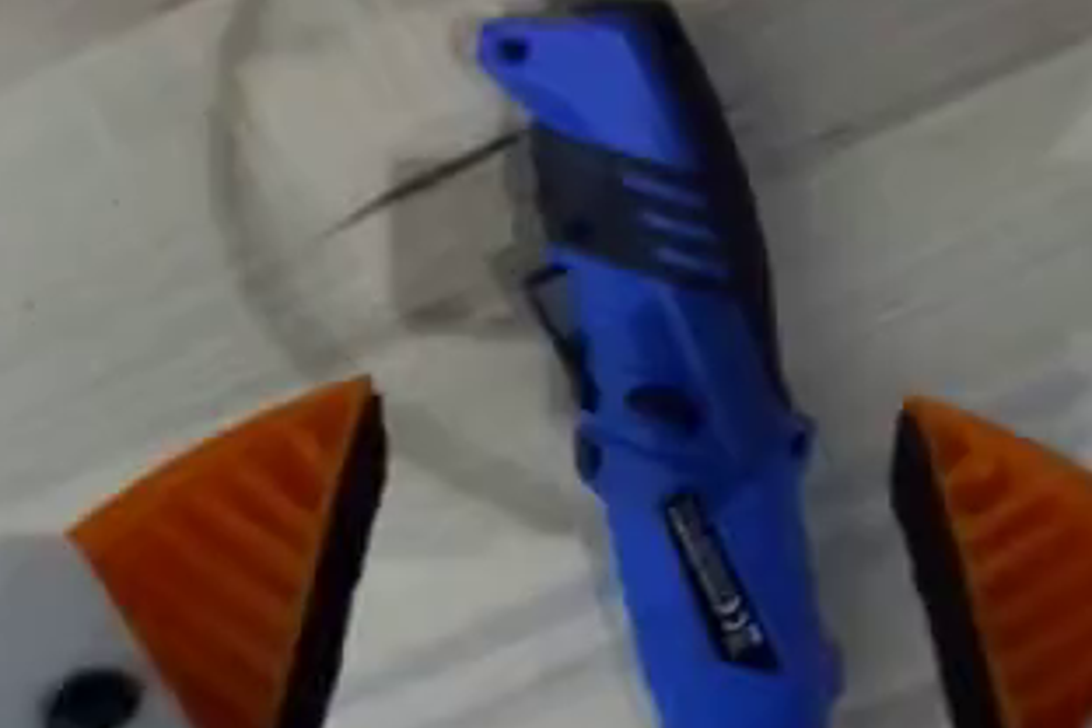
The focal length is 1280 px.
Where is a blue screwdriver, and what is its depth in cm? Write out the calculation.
Position in the image: (652, 288)
Opposite edges: (578, 459), (792, 405)
Span in the image = √((792 − 578)² + (459 − 405)²) = 221 px
Actual span ≈ 5.1 cm
Distance = focal length × actual span / span in the image = 1280 × 5.1 / 221 = 29.5 cm
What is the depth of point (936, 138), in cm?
30.7
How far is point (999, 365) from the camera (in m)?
0.324
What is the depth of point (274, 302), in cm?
31.2
